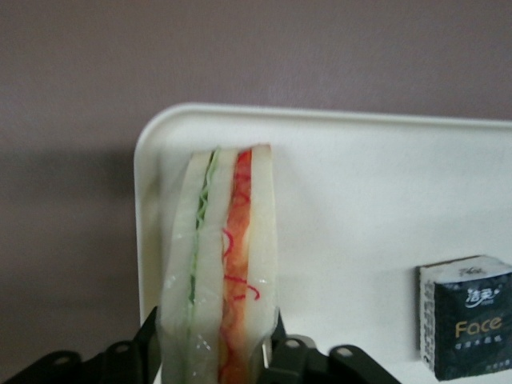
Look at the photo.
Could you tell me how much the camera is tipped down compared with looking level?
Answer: Approx. 79 deg.
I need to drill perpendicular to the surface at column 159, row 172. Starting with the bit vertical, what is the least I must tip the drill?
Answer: Approx. 2 deg.
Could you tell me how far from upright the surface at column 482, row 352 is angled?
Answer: Approx. 86 deg.
